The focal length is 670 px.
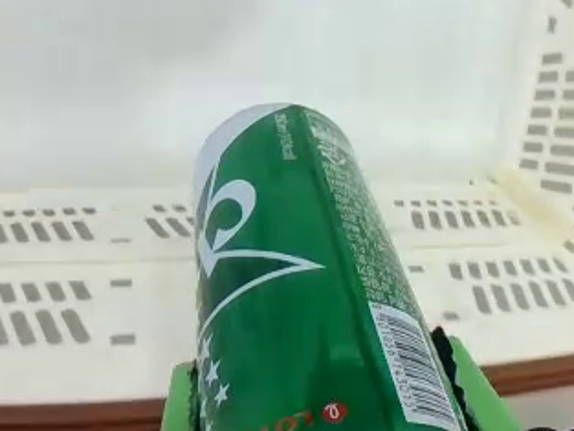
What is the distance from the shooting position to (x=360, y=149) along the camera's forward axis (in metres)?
0.42

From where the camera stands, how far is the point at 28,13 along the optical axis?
339 millimetres

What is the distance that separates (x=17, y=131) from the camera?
1.204ft

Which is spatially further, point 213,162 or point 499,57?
point 499,57

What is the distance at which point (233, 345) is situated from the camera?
0.14 meters

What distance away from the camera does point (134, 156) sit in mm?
391

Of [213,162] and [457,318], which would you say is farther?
[457,318]

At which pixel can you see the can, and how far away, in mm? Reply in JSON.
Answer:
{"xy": [316, 323], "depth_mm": 135}

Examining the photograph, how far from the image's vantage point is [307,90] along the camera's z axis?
39.7 centimetres

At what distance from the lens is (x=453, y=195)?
0.43m

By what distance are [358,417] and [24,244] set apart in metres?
0.26

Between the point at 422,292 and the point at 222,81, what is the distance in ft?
0.55

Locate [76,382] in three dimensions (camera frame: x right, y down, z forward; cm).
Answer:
(-7.8, 6.2, 23.3)

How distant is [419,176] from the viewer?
1.449 ft

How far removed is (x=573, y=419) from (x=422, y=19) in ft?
1.48

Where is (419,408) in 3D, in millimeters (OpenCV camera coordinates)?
(24, 36, 118)

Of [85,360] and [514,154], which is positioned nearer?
[85,360]

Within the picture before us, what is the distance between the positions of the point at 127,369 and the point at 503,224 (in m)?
0.25
